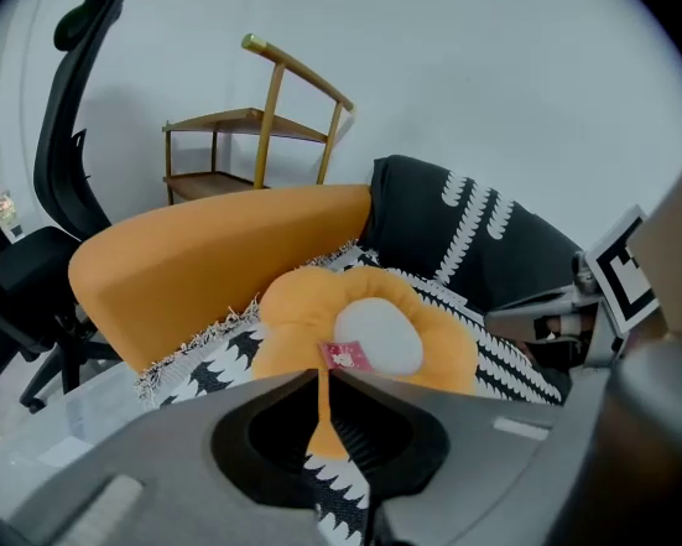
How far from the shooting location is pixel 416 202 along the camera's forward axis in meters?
0.454

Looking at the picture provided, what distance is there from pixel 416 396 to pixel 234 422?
0.069m

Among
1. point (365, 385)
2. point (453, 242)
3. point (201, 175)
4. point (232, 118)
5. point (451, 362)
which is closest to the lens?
point (365, 385)

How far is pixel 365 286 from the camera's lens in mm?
290

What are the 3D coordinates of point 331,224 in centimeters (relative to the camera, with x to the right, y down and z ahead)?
(-1.8, -9.3, 35.5)

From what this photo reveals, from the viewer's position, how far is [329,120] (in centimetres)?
54.6

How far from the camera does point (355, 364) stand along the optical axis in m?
0.175

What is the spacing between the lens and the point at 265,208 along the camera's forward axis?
0.226m

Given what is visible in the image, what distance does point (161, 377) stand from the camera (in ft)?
0.464

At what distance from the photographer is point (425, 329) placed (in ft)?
0.824

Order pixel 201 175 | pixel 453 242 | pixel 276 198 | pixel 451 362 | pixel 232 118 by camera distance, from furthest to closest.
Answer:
pixel 201 175 > pixel 453 242 > pixel 232 118 > pixel 276 198 > pixel 451 362

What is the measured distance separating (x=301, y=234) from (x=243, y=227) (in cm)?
10.5

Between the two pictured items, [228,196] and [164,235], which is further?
[228,196]

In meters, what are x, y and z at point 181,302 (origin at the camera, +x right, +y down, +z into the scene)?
(-0.166, 0.030, 0.155)

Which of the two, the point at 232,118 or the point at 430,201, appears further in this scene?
the point at 430,201

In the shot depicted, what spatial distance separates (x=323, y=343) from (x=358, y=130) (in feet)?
2.076

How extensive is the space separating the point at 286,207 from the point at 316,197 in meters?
0.079

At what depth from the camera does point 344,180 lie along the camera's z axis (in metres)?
0.611

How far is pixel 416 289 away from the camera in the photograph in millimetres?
425

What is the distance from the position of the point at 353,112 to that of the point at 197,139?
0.740 meters

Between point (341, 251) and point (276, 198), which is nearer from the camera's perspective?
point (276, 198)

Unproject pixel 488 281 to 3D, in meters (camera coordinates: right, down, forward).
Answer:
(0.372, 0.019, 0.414)

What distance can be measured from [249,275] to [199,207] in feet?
0.339
